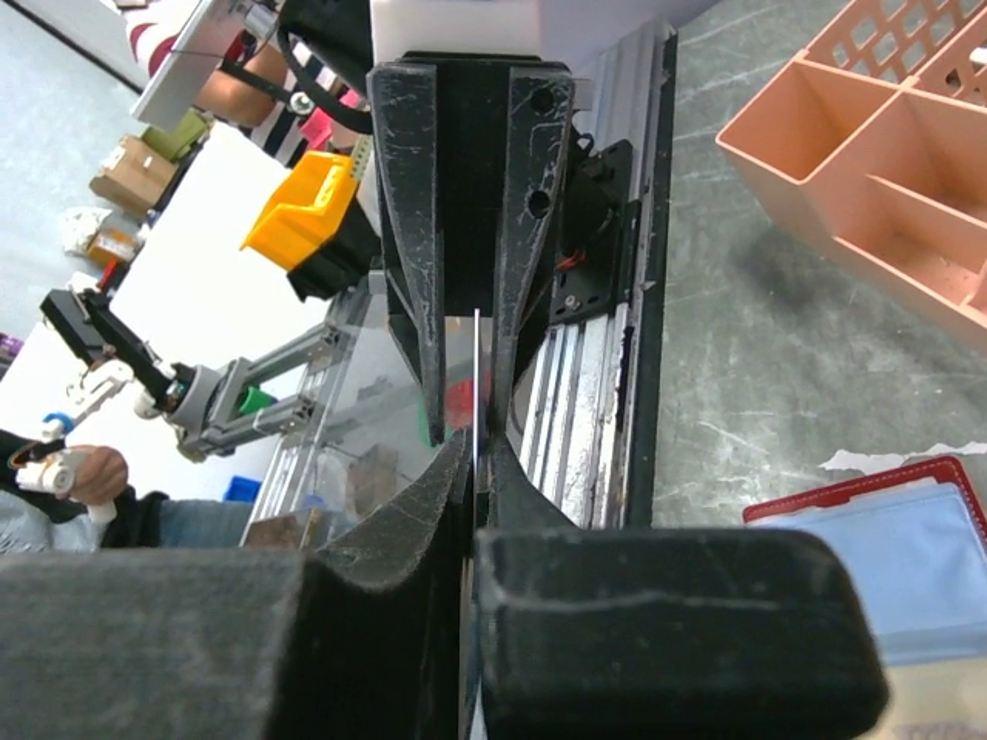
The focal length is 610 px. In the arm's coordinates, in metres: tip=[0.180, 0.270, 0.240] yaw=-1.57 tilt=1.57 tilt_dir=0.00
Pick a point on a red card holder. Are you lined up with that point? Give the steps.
Red card holder: pixel (941, 469)
Going straight down, the gripper lands at: (829, 633)
Error right in the image ≈ 0.072 m
Error up in the image ≈ 0.056 m
Image right, in the arm's axes = (cos(yaw), sin(yaw)) = (cos(-1.57), sin(-1.57)) = (0.001, -1.000)
Image up, in the arm's axes = (-sin(yaw), cos(yaw)) = (1.000, 0.001)
Move = error right × image right + error up × image up = 0.072 × (0.001, -1.000) + 0.056 × (1.000, 0.001) = (0.056, -0.072) m
Goal = tip + move = (0.180, 0.270) + (0.056, -0.072) = (0.236, 0.198) m
Distance to move = √(0.056² + (-0.072)²) = 0.091 m
Lined up (within 0.02 m)? 0.091 ≥ 0.02, so no
